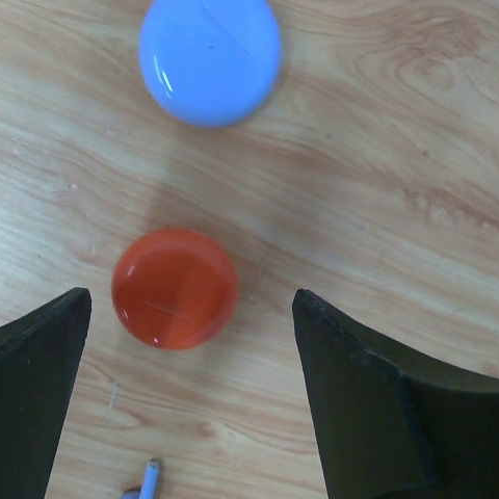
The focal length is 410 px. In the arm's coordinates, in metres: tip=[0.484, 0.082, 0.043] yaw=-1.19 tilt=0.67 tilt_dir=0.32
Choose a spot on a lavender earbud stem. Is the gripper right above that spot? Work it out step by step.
Lavender earbud stem: at (148, 480)
Where the gripper would land: (190, 296)
Gap right in the picture ~ -0.022 m
Gap up in the picture ~ -0.097 m
Picture right, in the arm's axes = (cos(yaw), sin(yaw)) = (cos(-1.19), sin(-1.19)) = (0.372, -0.928)
Picture up, in the arm's axes = (-sin(yaw), cos(yaw)) = (0.928, 0.372)
Move = gap right * picture right + gap up * picture up = -0.022 * (0.372, -0.928) + (-0.097) * (0.928, 0.372) = (-0.098, -0.016) m
Goal = tip + move = (0.484, 0.082) + (-0.098, -0.016) = (0.386, 0.066) m
Distance to move = sqrt((-0.098)**2 + (-0.016)**2) = 0.099 m
Lined up (within 0.02 m)? 0.099 >= 0.02, so no
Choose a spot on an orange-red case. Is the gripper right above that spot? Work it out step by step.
Orange-red case: at (174, 288)
Where the gripper would land: (190, 296)
Gap right in the picture ~ -0.006 m
Gap up in the picture ~ 0.003 m
Picture right, in the arm's axes = (cos(yaw), sin(yaw)) = (cos(-1.19), sin(-1.19)) = (0.372, -0.928)
Picture up, in the arm's axes = (-sin(yaw), cos(yaw)) = (0.928, 0.372)
Move = gap right * picture right + gap up * picture up = -0.006 * (0.372, -0.928) + 0.003 * (0.928, 0.372) = (0.001, 0.007) m
Goal = tip + move = (0.484, 0.082) + (0.001, 0.007) = (0.485, 0.089) m
Distance to move = sqrt(0.001**2 + 0.007**2) = 0.007 m
Lined up (within 0.02 m)? 0.007 < 0.02, so yes
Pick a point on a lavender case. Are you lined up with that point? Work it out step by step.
Lavender case: at (209, 58)
Where the gripper would land: (190, 296)
Gap right in the picture ~ 0.007 m
Gap up in the picture ~ 0.084 m
Picture right, in the arm's axes = (cos(yaw), sin(yaw)) = (cos(-1.19), sin(-1.19)) = (0.372, -0.928)
Picture up, in the arm's axes = (-sin(yaw), cos(yaw)) = (0.928, 0.372)
Move = gap right * picture right + gap up * picture up = 0.007 * (0.372, -0.928) + 0.084 * (0.928, 0.372) = (0.081, 0.025) m
Goal = tip + move = (0.484, 0.082) + (0.081, 0.025) = (0.565, 0.107) m
Distance to move = sqrt(0.081**2 + 0.025**2) = 0.085 m
Lined up (within 0.02 m)? 0.085 >= 0.02, so no
